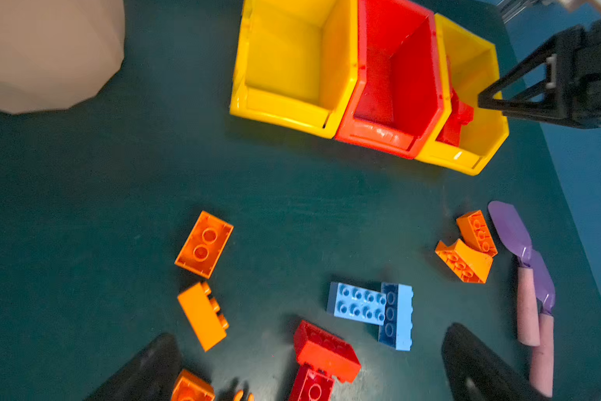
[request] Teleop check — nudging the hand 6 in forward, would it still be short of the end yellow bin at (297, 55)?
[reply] Yes
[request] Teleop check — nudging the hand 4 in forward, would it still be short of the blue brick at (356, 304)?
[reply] Yes
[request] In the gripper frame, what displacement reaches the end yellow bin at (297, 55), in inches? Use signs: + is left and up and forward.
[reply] [0.2, 3.2, 12.4]
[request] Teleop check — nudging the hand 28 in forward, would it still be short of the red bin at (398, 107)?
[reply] No
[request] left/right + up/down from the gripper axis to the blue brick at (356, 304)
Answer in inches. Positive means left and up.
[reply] [-2.3, -5.6]
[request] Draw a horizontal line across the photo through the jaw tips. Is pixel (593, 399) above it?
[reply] No
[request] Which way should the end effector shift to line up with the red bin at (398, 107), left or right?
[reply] right
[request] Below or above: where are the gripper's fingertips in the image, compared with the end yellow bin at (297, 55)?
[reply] Below
